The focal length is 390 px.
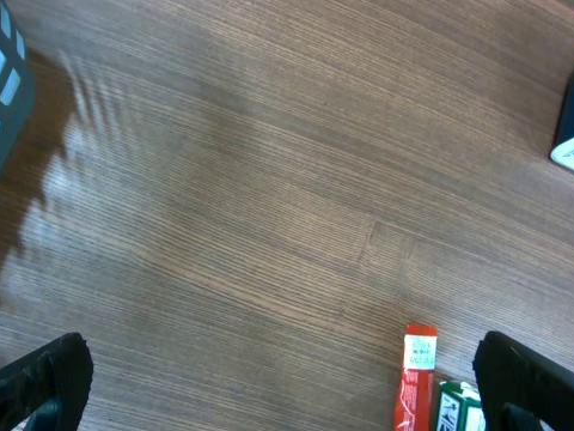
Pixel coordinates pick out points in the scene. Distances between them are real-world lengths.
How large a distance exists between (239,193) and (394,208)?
0.128 m

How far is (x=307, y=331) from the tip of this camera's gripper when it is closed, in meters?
0.209

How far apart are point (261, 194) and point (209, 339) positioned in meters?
0.115

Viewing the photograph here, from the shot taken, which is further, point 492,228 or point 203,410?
point 492,228

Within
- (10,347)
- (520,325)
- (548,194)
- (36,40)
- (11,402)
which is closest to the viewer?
(11,402)

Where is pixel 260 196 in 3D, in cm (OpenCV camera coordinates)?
(-2.1, -1.4, 30.4)

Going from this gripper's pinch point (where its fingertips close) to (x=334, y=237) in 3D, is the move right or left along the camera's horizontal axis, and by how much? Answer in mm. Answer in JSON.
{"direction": "right", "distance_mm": 39}

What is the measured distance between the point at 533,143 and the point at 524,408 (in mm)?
347

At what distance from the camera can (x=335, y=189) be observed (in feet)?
1.036

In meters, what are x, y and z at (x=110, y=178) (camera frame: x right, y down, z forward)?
(-0.130, -0.027, 0.286)

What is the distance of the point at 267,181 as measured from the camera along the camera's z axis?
306 millimetres

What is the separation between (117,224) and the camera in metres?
0.283

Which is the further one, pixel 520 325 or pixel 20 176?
pixel 520 325

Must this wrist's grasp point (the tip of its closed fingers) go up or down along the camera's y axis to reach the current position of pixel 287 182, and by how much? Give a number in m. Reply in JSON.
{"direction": "up", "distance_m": 0.060}

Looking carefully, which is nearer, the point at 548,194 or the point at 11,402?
the point at 11,402

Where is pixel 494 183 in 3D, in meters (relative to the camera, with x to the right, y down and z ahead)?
(0.184, -0.028, 0.343)

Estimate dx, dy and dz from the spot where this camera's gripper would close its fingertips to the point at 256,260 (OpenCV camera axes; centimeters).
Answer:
(-2.2, 0.0, 20.2)

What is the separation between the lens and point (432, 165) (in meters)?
0.334

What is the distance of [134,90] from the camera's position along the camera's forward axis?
29.7 cm

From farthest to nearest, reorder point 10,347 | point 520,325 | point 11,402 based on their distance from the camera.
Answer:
1. point 520,325
2. point 10,347
3. point 11,402

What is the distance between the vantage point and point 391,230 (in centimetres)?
32.0

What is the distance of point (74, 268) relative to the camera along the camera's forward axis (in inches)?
10.76

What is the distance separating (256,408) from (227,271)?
102 mm

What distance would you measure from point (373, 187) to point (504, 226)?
0.409ft

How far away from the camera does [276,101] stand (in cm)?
31.7

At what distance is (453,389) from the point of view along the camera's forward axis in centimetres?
28.9

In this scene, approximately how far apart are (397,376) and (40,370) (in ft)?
0.926
